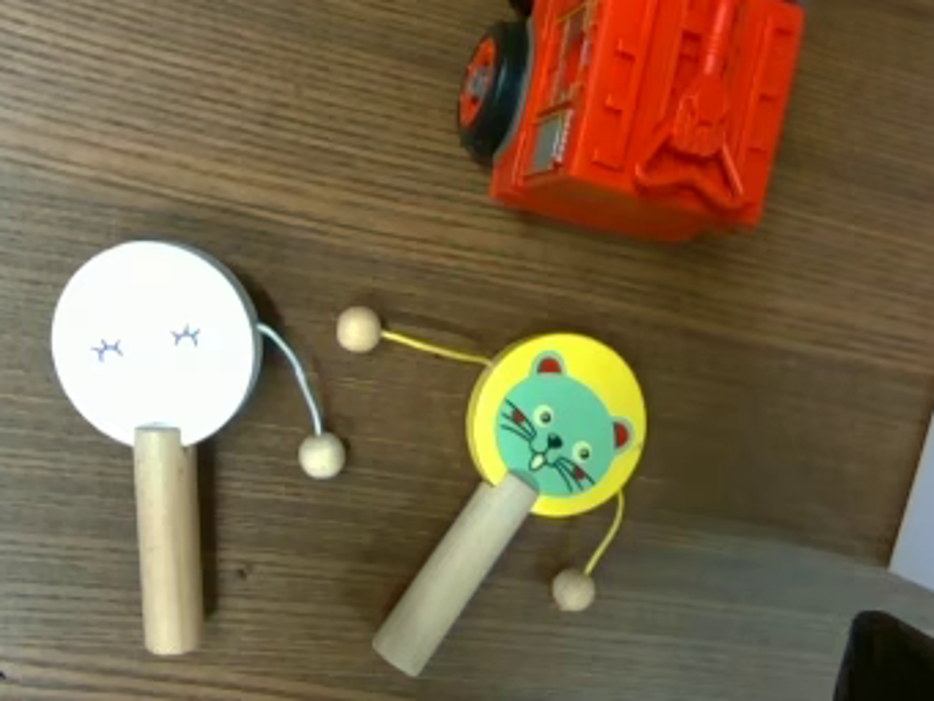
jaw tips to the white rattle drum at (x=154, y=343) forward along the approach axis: 11.7 centimetres
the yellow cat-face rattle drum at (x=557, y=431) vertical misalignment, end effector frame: down: 5.5 centimetres
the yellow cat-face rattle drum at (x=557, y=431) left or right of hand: right
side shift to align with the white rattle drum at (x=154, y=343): left: 6.2 centimetres
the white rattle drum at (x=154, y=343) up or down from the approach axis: down
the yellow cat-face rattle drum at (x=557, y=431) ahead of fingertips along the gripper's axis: 13.5 centimetres
